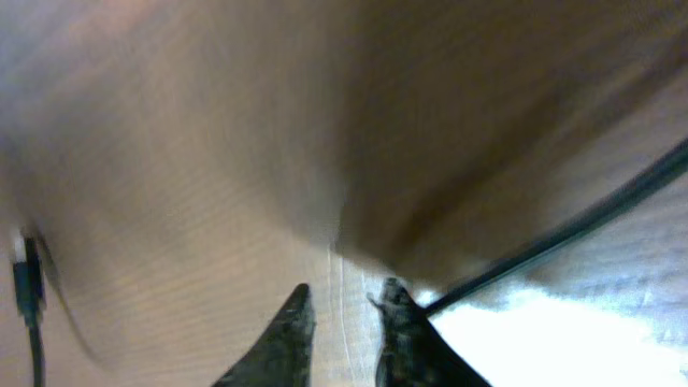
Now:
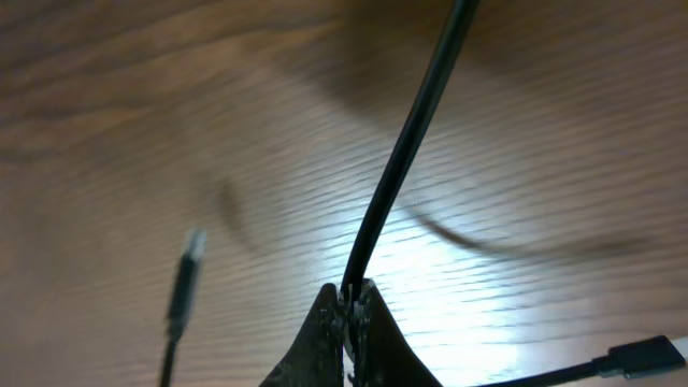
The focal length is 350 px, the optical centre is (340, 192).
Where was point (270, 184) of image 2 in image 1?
[253, 126]
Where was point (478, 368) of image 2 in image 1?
out of view
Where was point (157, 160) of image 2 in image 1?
[128, 120]
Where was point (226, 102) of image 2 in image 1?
[190, 20]
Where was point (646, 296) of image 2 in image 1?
out of view
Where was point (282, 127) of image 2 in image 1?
[259, 36]
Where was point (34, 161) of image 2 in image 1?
[24, 147]
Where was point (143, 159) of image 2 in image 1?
[114, 122]
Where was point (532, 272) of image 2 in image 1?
out of view
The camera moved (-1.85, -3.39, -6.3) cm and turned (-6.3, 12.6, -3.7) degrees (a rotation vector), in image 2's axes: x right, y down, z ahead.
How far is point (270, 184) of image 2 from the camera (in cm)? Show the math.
Match in image 1: (253, 126)
Lens distortion: small
Corrected for the turn = (253, 126) rotated by (6.3, -12.6, 3.7) degrees = (167, 69)
Disparity in y = 69 − 184 = -115 px
Pixels from centre = 69 − 192 = -123 px
Depth = (focal length × move down − pixels from centre × move ahead) ÷ disparity = (350 × (-3.39) − (-123) × (-6.3)) ÷ (-115) = (-1186.5 − 774.9) ÷ (-115) = -1961.4 ÷ (-115) = 17.1 cm
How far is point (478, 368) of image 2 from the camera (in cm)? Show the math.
Match in image 1: out of view, so can't triangulate
Depth ≈ 17.7 cm
